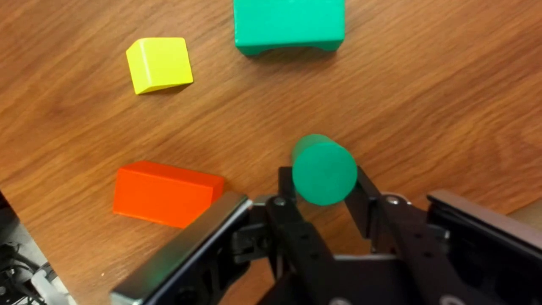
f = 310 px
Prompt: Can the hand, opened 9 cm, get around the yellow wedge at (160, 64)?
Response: yes

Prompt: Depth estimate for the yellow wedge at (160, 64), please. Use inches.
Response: The yellow wedge at (160, 64) sits about 7.4 in away.

